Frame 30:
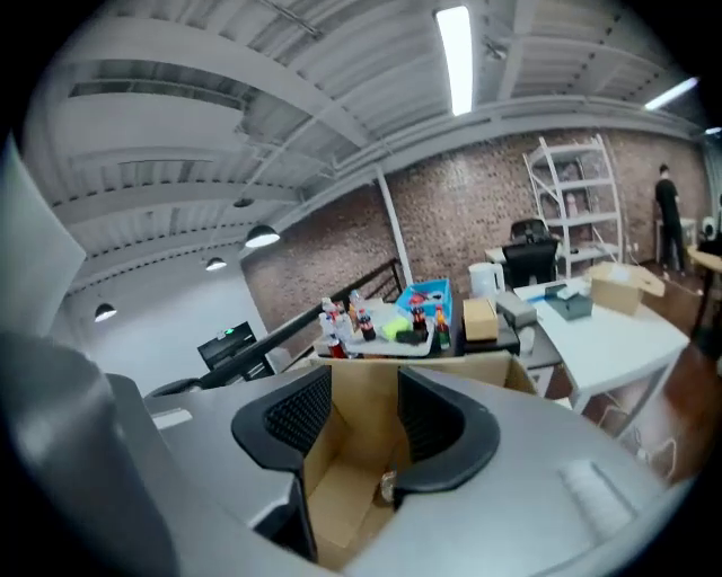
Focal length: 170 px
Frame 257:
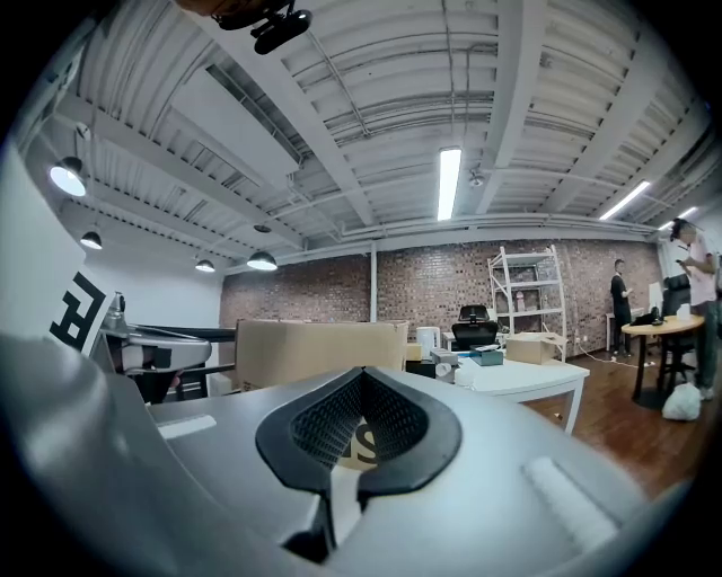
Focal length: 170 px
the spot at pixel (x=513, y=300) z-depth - 2.33 metres.
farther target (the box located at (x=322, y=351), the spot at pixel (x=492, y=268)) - The spot at pixel (x=492, y=268).
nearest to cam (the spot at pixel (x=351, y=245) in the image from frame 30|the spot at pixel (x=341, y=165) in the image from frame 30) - The spot at pixel (x=341, y=165) in the image from frame 30.
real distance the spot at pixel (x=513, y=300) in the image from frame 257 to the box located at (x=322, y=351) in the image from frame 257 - 3.34 metres.
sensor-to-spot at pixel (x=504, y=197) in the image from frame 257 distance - 2.24 metres.
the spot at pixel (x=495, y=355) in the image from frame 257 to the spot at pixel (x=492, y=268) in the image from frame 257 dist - 2.40 metres.
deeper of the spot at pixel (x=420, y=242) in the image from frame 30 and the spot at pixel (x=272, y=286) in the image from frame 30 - The spot at pixel (x=272, y=286) in the image from frame 30.
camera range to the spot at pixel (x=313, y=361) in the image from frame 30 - 0.37 metres.
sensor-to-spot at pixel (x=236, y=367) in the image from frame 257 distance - 0.35 metres.
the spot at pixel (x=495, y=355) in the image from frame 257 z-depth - 0.81 metres.
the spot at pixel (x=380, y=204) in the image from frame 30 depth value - 2.65 metres.
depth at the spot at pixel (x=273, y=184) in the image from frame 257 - 1.81 metres.
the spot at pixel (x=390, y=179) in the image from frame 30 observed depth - 2.44 metres.
